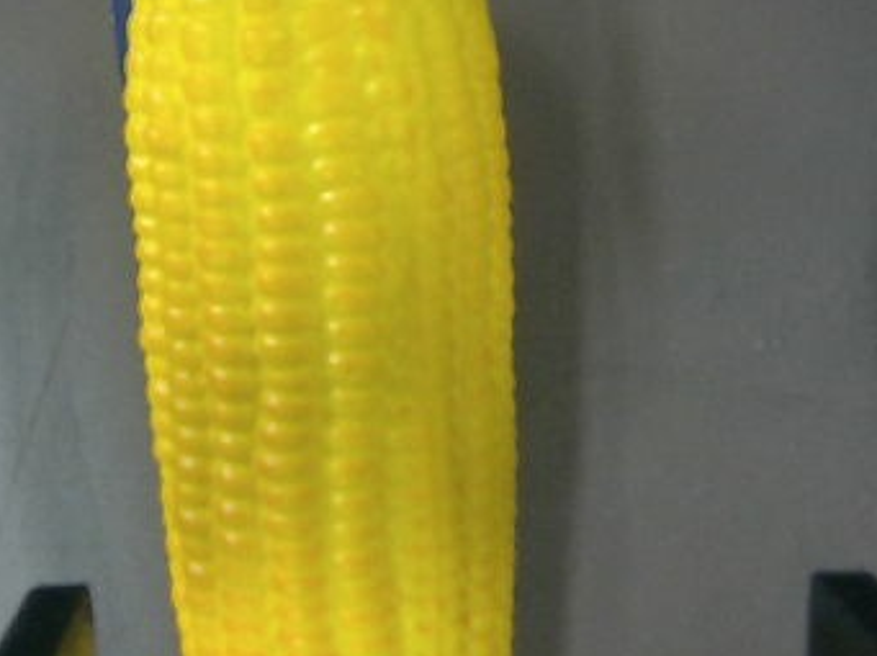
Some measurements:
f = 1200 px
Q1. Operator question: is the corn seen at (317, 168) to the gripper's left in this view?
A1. Yes.

